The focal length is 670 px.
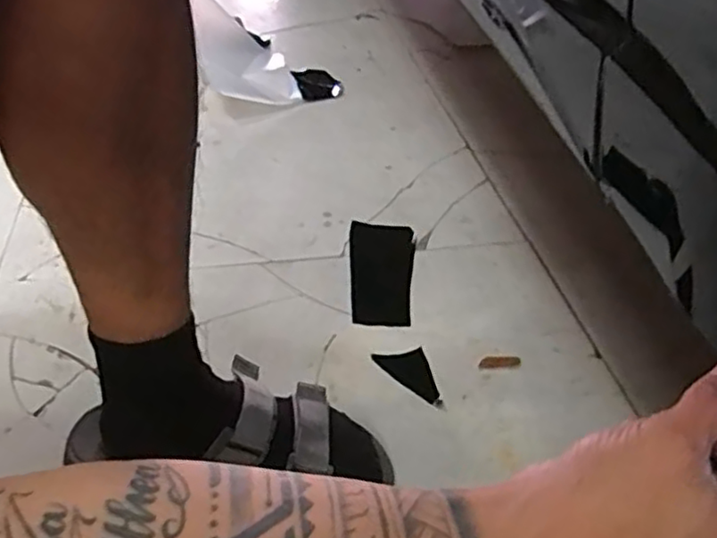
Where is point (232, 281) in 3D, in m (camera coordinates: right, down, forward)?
(-0.136, 0.014, 0.725)

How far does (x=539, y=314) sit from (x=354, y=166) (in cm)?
34.9

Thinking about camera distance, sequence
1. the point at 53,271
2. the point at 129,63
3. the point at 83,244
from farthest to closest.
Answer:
1. the point at 53,271
2. the point at 83,244
3. the point at 129,63

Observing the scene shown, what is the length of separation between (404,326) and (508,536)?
1.400 feet

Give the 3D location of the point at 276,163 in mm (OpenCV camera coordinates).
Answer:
(-113, -145, 920)

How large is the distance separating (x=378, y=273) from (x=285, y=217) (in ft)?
0.49

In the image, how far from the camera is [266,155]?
0.93 metres

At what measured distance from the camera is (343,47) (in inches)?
49.41

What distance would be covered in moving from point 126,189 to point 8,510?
183 mm

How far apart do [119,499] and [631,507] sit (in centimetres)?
18.8

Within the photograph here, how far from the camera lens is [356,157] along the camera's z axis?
944 millimetres

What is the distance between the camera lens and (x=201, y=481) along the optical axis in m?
0.25

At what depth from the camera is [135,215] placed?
1.230 feet

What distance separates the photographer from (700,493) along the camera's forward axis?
25.6 cm

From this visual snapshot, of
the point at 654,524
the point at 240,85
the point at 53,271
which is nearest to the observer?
the point at 654,524

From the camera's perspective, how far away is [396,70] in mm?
1172

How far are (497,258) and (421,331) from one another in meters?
0.15

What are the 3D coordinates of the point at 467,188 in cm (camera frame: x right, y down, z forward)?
(14.5, -10.7, 89.2)

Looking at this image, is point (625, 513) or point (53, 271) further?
point (53, 271)

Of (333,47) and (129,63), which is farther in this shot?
(333,47)

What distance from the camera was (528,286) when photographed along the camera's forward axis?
0.74 metres

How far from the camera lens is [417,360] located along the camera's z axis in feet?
2.13

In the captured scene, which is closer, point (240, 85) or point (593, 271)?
point (593, 271)
